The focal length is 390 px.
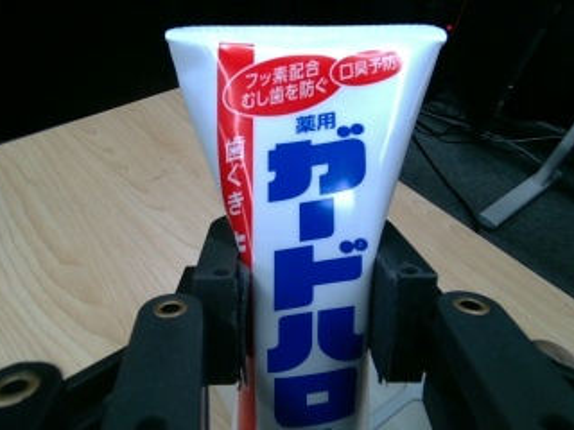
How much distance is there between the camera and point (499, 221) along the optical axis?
137.8 cm

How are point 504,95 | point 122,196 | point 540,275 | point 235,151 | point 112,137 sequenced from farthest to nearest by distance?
point 504,95 → point 540,275 → point 112,137 → point 122,196 → point 235,151

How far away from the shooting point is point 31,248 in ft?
1.15

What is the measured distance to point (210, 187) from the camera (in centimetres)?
43.2

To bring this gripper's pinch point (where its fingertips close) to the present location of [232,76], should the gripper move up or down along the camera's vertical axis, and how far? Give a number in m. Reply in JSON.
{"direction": "up", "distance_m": 0.031}

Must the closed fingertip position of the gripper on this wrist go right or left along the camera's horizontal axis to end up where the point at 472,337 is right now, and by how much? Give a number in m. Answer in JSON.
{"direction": "right", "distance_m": 0.026}

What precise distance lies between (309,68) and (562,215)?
173.1 cm

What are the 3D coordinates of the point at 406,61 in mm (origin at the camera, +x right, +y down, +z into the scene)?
(21, -27, 70)

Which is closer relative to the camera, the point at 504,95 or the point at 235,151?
the point at 235,151

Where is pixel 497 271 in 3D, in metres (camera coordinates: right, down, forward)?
(0.208, 0.056, 0.396)

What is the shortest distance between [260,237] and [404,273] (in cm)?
2.8

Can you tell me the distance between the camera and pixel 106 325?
0.31m

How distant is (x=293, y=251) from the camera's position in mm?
79

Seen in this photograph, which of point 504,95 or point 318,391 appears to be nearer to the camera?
point 318,391

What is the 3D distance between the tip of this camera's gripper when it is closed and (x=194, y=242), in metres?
0.28

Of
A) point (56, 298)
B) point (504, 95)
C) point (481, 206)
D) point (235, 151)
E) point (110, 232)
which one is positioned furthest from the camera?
point (504, 95)

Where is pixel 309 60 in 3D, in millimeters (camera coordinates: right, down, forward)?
(4, -27, 68)

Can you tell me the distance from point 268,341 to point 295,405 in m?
0.02

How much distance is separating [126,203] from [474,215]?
1.32 meters

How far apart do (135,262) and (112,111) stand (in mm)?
257

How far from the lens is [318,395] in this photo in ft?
0.29

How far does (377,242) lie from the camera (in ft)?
0.27

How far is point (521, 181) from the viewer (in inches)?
62.11

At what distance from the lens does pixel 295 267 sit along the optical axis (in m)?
0.08

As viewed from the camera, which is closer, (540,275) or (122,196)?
(122,196)

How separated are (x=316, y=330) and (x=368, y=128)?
0.141ft

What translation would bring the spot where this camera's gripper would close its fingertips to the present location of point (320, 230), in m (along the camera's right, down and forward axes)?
(0.004, -0.003, -0.034)
